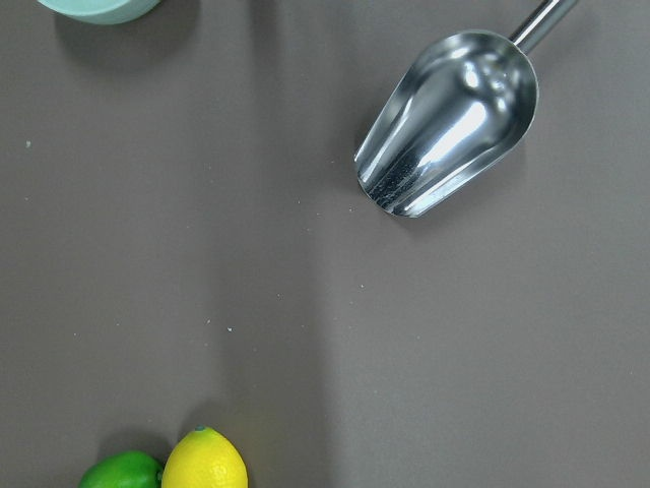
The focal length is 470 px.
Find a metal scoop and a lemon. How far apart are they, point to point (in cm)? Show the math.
Metal scoop: pixel (461, 107), depth ≈ 35.5 cm
Lemon: pixel (204, 462), depth ≈ 35.3 cm
Gap across the image ≈ 33.0 cm
Depth gap = 35.5 - 35.3 = 0.2 cm
Total distance = √(gap across the image² + depth gap²) = √(33.0² + 0.2²) = 33.0 cm
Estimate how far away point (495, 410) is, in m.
0.38
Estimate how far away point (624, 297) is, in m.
0.36
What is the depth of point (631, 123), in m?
0.36
